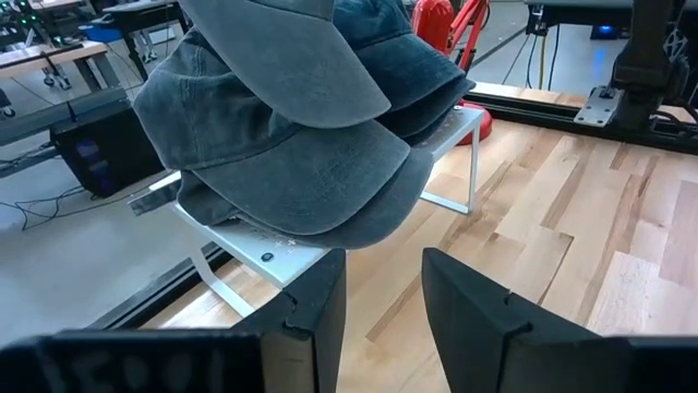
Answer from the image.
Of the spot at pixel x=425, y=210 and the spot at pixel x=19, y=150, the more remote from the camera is the spot at pixel x=19, y=150.
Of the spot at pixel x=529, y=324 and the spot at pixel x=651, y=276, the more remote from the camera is the spot at pixel x=651, y=276.
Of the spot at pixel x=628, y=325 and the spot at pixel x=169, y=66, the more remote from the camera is the spot at pixel x=628, y=325.
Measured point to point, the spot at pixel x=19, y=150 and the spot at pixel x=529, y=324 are 400.5 cm apart.
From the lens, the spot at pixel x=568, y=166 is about 63.5 cm away.
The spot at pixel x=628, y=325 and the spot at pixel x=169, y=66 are 52.3 cm apart.
